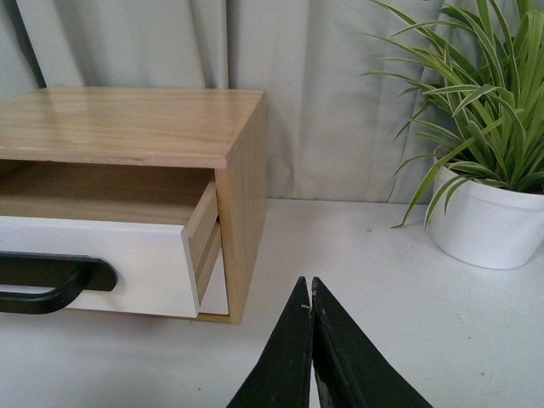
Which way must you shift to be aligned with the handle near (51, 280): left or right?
left

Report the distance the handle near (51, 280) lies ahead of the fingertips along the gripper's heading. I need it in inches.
4.0

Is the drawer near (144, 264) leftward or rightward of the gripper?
left

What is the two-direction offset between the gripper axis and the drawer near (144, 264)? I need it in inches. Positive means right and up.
-3.7, -3.1

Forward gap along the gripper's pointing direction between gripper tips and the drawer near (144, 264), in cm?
10.2

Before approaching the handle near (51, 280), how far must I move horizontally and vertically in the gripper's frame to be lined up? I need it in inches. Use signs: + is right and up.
-6.4, -3.7

